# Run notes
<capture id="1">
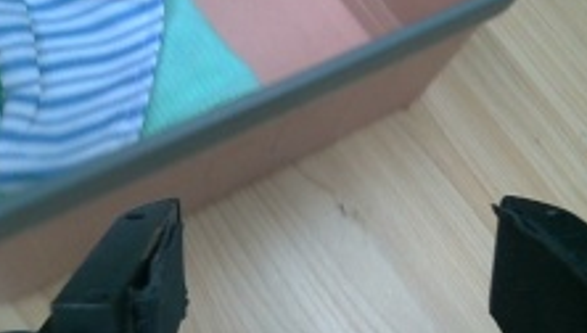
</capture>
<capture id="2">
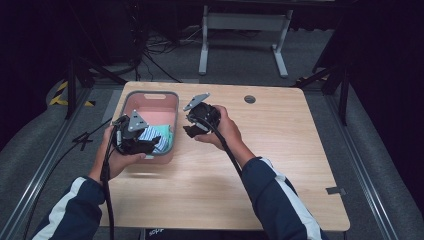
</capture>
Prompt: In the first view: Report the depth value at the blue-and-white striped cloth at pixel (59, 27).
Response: about 241 millimeters

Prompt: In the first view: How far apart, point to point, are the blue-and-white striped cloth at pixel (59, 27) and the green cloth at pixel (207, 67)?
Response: about 63 millimeters

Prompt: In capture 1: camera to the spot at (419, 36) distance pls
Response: about 198 millimeters

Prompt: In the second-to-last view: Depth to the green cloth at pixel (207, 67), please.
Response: about 246 millimeters

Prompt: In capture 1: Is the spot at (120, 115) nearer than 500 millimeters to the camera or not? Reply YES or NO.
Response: YES

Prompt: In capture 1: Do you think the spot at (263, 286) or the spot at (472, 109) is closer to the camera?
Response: the spot at (263, 286)

